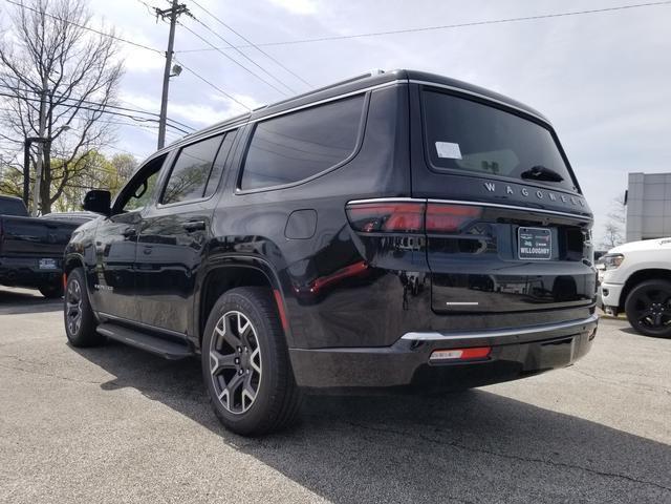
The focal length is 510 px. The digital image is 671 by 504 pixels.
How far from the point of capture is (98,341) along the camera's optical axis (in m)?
5.10

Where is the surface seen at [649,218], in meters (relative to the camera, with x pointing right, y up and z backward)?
(19.98, 2.10, -32.62)

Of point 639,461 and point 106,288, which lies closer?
point 639,461

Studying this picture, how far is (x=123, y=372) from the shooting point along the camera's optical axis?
165 inches

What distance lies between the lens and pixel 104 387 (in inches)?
147

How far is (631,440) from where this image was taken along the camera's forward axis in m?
2.93

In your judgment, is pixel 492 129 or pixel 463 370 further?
pixel 492 129

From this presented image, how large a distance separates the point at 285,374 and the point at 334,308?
20.3 inches

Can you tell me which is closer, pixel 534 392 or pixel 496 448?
pixel 496 448

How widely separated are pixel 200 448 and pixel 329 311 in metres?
1.07

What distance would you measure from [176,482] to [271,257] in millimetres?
1120

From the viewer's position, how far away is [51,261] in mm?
8852

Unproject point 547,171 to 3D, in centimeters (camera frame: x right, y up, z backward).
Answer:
(119, 45, -288)

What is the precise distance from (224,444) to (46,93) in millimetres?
27574

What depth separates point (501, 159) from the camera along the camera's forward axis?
2691mm

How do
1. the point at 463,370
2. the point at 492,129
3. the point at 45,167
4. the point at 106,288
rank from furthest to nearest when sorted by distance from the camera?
the point at 45,167 → the point at 106,288 → the point at 492,129 → the point at 463,370

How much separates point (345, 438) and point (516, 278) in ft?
4.19

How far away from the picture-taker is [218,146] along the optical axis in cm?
352

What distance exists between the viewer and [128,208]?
14.9 ft

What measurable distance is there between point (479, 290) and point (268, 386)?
45.3 inches

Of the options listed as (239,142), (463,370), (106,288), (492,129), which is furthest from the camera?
(106,288)

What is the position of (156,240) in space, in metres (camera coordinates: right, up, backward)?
(-1.30, 0.08, -3.73)

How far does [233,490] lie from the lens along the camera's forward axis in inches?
88.0
